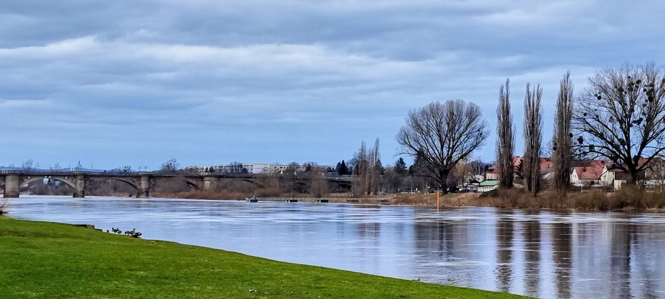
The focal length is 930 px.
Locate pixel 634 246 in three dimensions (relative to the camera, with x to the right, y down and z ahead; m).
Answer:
(12.57, 4.03, 38.45)

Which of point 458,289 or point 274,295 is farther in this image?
point 458,289

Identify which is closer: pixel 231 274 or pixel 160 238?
pixel 231 274

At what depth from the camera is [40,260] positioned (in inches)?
768

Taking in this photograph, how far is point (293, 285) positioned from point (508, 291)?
592 centimetres

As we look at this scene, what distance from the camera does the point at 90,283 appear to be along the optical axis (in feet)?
53.8

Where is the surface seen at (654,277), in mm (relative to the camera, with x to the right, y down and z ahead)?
(9030, 3590, 25934)

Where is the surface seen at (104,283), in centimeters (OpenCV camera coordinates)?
(-400, 236, 1647)

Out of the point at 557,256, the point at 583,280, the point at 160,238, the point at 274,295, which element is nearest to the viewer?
the point at 274,295

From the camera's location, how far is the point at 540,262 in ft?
101

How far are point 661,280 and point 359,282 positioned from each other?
381 inches

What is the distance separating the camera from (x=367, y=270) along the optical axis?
90.1 ft

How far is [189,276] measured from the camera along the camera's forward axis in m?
18.9

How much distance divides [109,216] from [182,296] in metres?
61.4

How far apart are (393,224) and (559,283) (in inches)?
1470

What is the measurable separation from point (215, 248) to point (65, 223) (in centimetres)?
1986

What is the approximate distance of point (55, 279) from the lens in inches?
651

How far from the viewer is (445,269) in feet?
92.9

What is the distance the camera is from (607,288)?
22.9 m

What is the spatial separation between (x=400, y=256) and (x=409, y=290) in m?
15.1

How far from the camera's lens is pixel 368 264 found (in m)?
29.7

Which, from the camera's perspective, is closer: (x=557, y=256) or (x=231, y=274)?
(x=231, y=274)

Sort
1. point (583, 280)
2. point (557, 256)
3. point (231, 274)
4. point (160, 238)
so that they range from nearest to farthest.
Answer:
point (231, 274) < point (583, 280) < point (557, 256) < point (160, 238)
